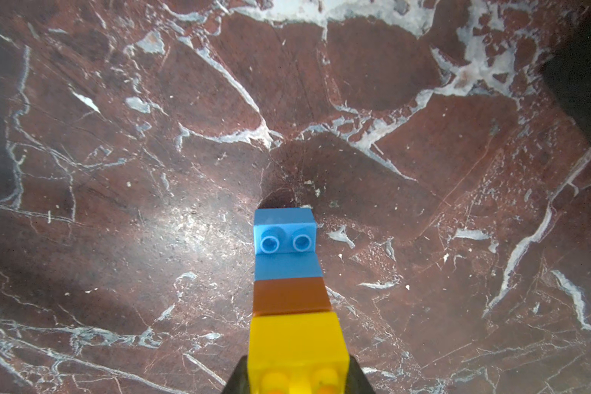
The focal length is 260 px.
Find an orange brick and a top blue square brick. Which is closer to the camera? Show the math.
Orange brick: at (298, 295), depth ≈ 10.2 cm
Top blue square brick: at (285, 227), depth ≈ 12.5 cm
Depths: 10.2 < 12.5
Closer: orange brick
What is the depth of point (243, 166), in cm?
17.0
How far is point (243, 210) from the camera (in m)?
0.18
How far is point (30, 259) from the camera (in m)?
0.18
